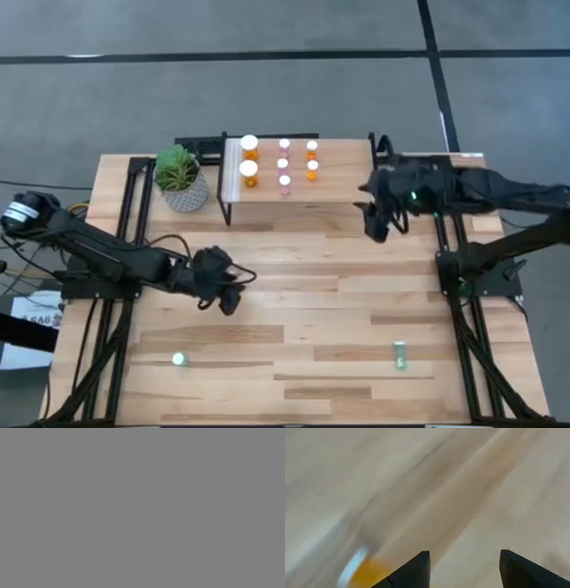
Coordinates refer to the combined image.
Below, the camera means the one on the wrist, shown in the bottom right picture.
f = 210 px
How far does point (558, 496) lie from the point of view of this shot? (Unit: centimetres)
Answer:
around 25.3 centimetres
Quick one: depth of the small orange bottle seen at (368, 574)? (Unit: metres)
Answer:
around 0.168 metres
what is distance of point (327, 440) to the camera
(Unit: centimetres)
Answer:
around 19.9 centimetres
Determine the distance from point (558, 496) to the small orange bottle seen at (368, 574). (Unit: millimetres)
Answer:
around 235 millimetres
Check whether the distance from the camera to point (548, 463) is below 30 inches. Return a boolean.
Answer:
true
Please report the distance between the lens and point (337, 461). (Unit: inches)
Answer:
around 7.7 inches
